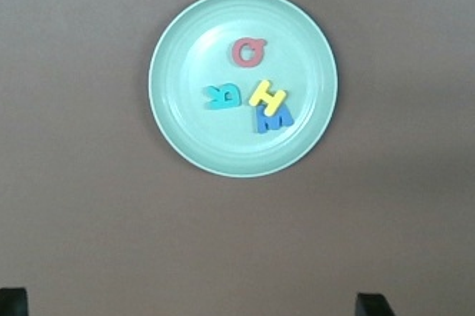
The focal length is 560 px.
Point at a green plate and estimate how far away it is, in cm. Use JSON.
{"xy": [233, 40], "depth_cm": 60.0}
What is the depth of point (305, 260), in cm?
63.8
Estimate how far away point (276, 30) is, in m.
0.60
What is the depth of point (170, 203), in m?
0.63
